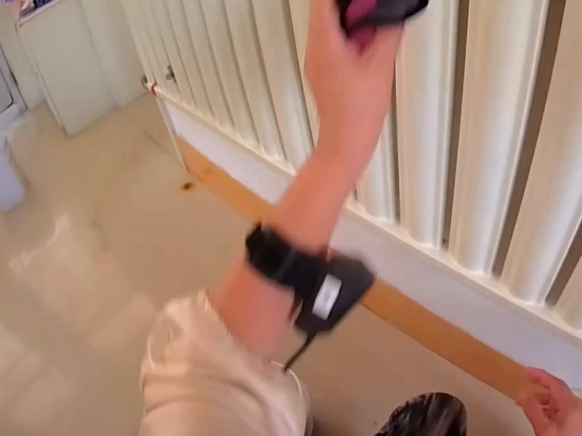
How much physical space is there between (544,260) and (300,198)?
323 mm

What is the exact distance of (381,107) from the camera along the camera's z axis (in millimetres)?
278

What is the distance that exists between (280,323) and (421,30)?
0.297 meters

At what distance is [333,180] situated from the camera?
297 millimetres

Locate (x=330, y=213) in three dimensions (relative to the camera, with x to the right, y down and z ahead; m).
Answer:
(0.029, -0.004, 0.307)

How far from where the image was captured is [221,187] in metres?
1.594

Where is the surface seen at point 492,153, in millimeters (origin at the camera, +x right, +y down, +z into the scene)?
(205, -67, 393)

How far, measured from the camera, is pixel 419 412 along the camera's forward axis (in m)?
0.595

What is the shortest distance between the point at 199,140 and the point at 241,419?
1.231 metres

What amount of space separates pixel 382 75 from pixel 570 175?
0.728ft

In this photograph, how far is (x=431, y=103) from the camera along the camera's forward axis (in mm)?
420

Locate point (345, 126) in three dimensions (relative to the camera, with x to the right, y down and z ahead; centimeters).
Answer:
(3.7, -6.3, 28.4)

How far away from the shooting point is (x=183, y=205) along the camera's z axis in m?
1.660

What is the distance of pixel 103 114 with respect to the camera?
1.980 metres

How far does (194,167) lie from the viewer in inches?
64.16

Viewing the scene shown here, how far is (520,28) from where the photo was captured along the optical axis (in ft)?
0.923
